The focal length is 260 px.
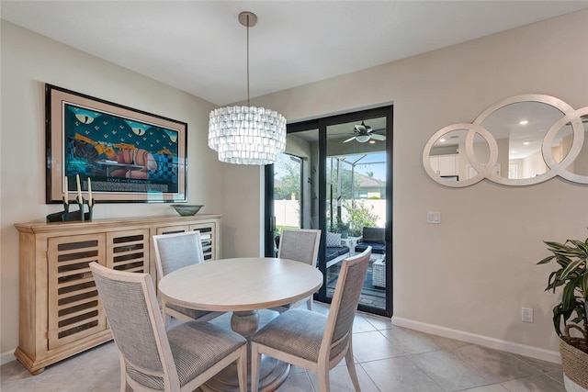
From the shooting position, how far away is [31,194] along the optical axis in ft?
6.91

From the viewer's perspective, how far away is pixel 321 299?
3.21 metres

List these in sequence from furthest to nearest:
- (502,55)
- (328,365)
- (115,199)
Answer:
(115,199) > (502,55) > (328,365)

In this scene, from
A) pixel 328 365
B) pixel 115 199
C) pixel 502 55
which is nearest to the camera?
pixel 328 365

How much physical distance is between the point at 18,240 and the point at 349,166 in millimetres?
3119

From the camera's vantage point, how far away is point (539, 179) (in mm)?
2008

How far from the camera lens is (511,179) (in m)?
2.11

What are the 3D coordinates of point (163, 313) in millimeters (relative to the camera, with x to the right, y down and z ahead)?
(-1075, 966, 2100)

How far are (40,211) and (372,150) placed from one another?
3208 mm

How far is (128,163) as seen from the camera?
108 inches

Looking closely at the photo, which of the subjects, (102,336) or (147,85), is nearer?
(102,336)

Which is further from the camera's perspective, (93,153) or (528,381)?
(93,153)

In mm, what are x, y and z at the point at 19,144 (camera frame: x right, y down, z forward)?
(-2200, -413, 2051)

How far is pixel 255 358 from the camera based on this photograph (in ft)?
5.05

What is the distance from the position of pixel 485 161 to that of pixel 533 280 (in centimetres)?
102

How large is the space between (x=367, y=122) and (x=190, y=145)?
232 centimetres

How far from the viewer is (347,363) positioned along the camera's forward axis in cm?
157

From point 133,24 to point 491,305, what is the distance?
3.77m

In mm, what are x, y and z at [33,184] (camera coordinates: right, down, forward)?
(-2161, -91, 2121)

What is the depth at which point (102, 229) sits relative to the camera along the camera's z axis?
2.18 meters

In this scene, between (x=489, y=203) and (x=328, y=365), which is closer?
(x=328, y=365)

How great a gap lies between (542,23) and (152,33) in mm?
3157

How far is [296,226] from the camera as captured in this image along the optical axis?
11.5 feet
